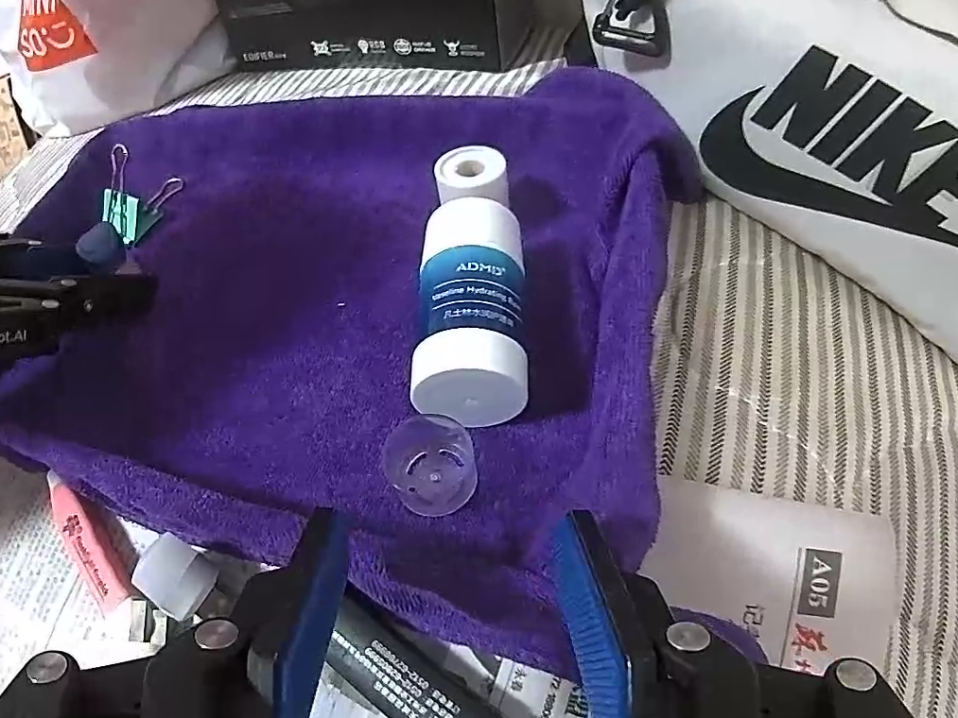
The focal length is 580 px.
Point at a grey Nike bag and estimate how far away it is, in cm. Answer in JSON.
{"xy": [905, 51], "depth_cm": 12.8}
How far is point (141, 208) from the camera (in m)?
0.271
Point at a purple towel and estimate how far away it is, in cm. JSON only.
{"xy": [249, 404], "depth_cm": 20.9}
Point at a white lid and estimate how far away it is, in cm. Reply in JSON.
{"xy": [469, 375], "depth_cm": 16.5}
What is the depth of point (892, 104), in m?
0.140
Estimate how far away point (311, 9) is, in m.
0.325
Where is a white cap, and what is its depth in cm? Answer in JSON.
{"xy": [169, 575], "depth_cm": 15.5}
